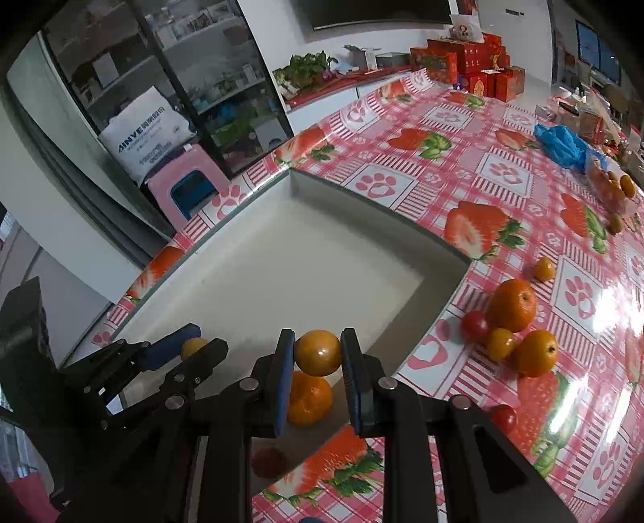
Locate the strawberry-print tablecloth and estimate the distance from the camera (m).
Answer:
(503, 173), 0.226 m

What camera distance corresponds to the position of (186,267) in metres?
0.236

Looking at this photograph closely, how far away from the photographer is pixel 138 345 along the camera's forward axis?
0.148 m

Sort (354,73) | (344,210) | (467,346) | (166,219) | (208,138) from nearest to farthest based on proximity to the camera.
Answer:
1. (467,346)
2. (344,210)
3. (166,219)
4. (208,138)
5. (354,73)

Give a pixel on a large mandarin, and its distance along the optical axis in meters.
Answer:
(513,304), 0.128 meters

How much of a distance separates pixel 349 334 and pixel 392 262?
0.113 meters

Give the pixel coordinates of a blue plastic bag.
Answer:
[564, 145]

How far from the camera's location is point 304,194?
278mm

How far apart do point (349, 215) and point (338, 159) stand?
4.66 inches

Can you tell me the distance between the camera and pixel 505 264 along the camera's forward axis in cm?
17.2

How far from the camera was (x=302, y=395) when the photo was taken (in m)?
0.135

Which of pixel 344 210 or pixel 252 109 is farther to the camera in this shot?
pixel 252 109

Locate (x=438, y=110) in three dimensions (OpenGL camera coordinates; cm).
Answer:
(22.7, 30.5, -34.1)

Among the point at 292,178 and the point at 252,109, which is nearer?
the point at 292,178

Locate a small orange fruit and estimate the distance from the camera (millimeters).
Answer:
[318,353], 104 millimeters

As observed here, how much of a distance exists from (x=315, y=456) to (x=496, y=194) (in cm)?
30.6

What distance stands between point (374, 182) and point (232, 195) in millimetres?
167

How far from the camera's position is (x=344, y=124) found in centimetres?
32.8

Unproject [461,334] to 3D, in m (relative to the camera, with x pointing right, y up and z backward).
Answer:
(0.109, -0.044, -0.158)

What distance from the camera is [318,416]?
0.134 m

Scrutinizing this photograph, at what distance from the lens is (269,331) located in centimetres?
19.7
